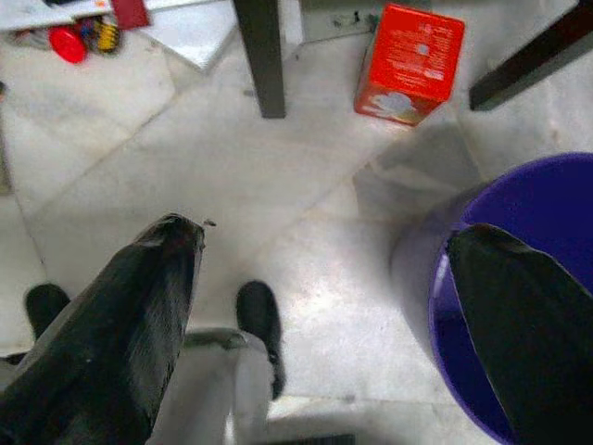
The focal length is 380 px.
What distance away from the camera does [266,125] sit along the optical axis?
0.631 metres

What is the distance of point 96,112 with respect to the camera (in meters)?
0.621

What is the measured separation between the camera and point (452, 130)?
64.7cm

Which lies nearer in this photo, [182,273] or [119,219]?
[182,273]

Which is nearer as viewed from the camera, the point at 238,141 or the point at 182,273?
the point at 182,273

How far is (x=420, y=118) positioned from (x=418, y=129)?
50mm

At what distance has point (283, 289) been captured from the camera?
64.0cm

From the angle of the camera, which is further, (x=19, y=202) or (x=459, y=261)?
(x=19, y=202)

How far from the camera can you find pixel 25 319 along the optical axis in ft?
2.070

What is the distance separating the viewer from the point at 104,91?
24.38 inches

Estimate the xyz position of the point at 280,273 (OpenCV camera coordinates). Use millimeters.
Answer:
(-28, 93, 639)

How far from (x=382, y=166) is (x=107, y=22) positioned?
50.6cm

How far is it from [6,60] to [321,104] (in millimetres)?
519

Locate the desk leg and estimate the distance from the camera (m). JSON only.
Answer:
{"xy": [262, 57], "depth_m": 0.433}

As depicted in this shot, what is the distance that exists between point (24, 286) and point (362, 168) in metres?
0.607

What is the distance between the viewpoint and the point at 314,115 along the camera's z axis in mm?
634

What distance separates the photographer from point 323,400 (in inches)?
25.14

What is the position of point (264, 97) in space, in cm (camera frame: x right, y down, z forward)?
(-4.7, -17.7, 54.7)
